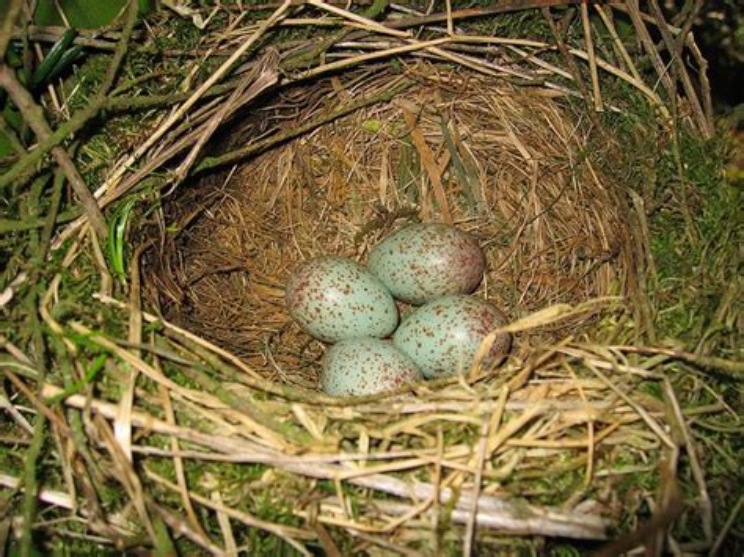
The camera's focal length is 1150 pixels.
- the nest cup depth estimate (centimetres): 31.3
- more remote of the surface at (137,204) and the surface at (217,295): surface at (217,295)
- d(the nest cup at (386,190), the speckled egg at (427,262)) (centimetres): 3.5
